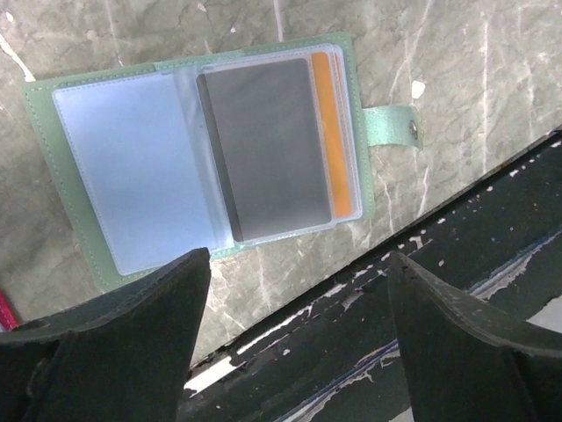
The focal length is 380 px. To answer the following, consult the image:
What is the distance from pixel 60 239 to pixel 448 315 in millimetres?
191

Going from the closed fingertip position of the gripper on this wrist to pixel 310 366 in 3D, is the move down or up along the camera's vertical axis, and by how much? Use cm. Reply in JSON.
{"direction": "down", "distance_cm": 8.3}

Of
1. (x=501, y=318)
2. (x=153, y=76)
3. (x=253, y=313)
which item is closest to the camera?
(x=501, y=318)

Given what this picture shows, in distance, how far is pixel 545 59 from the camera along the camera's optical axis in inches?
9.00

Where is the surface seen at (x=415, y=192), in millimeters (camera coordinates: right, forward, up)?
(85, 233, 12)

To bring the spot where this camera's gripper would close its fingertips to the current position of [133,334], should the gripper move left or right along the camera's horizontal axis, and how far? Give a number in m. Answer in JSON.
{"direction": "left", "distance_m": 0.041}

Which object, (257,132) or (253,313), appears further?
(253,313)

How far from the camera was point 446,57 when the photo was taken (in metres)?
0.216

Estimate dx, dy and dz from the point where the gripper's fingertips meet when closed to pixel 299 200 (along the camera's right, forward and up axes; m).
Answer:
(0.003, 0.052, 0.024)

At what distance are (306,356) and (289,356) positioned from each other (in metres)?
0.012

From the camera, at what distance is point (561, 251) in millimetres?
263

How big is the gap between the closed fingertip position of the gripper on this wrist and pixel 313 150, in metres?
0.069

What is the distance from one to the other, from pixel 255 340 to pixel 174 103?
145 millimetres

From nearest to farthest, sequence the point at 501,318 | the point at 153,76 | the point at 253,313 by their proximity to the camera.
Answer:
the point at 501,318 → the point at 153,76 → the point at 253,313

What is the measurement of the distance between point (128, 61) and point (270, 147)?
7.8 cm

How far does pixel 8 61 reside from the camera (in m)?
0.179

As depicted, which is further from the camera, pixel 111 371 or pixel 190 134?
pixel 190 134

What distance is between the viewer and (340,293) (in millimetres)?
238

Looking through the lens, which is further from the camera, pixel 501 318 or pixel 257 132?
pixel 257 132

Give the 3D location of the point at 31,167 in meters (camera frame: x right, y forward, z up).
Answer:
(-0.119, 0.191, 0.021)

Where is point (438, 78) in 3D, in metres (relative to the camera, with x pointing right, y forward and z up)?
(0.094, 0.218, 0.079)

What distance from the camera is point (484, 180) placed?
0.814 ft

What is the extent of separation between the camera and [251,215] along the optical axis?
0.657 feet

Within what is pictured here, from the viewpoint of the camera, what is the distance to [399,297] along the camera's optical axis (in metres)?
0.125

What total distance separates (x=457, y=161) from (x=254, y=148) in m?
0.133

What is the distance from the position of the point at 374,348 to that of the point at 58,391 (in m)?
0.223

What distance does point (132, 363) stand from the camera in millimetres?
90
